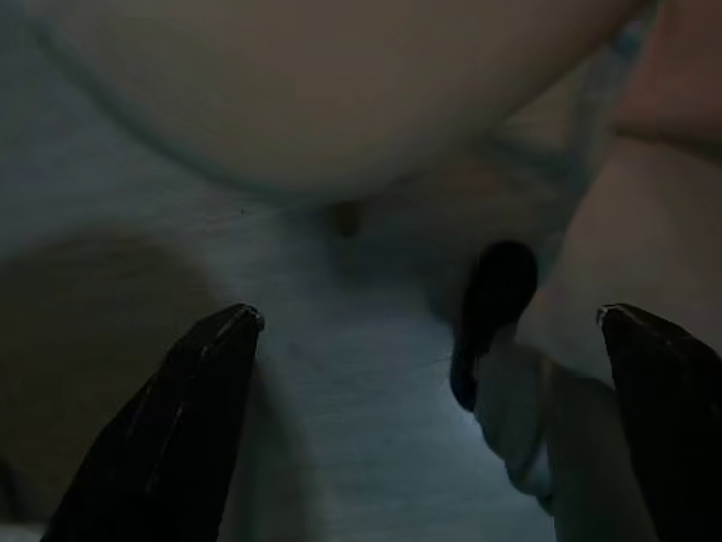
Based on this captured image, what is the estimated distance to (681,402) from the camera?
0.264 ft

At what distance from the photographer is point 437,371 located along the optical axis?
637mm

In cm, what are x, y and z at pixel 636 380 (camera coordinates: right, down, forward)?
(4.5, 1.8, 9.2)

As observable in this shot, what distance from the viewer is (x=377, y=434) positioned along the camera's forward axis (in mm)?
647

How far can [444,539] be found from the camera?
0.644 m

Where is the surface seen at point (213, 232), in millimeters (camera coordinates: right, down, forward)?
(-166, -44, 658)

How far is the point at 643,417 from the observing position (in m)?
0.090

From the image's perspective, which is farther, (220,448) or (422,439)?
(422,439)

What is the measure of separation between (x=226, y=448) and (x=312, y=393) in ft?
1.877

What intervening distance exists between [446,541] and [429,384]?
17.9 cm

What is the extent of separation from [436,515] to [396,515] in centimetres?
4.5

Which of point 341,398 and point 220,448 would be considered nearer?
point 220,448

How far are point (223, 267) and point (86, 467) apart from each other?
59.7 cm

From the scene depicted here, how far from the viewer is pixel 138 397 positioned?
0.080 metres

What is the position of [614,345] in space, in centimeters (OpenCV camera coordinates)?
(4.6, 1.3, 10.1)

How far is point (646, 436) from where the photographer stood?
89 mm

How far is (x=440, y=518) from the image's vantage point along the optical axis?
0.645m

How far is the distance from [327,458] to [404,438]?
0.293 ft

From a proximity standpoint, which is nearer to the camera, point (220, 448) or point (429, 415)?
point (220, 448)

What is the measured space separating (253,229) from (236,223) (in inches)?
0.81

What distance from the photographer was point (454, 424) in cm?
63.8
